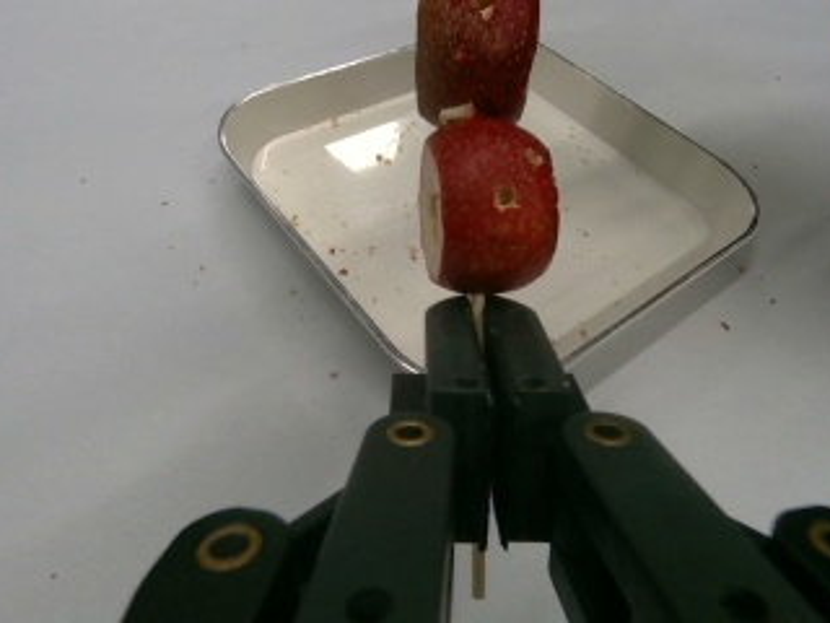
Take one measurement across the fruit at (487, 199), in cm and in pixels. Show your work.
Physical size: about 2.7 cm
Endpoints: (479, 117), (497, 290)
Size in the image = sqrt((497 - 479)^2 + (290 - 117)^2) = 174 px
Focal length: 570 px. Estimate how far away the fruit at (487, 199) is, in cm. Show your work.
Depth = focal length * physical size / size in the image = 570 * 2.7 / 174 = 8.8 cm
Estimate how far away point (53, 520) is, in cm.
12.9
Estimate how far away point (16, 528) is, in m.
0.128
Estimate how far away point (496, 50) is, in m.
0.091
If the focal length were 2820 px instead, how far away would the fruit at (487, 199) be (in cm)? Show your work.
Depth = focal length * physical size / size in the image = 2820 * 2.7 / 174 = 43.8 cm
